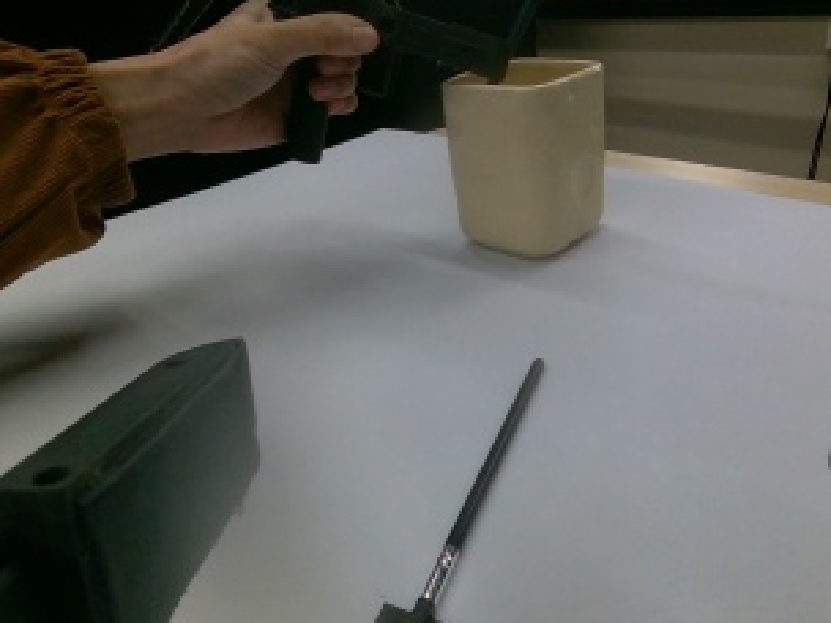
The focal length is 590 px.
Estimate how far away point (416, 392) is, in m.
0.286
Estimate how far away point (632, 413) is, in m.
0.257
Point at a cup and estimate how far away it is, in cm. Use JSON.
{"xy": [526, 121], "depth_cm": 33.6}
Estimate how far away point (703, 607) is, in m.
0.180
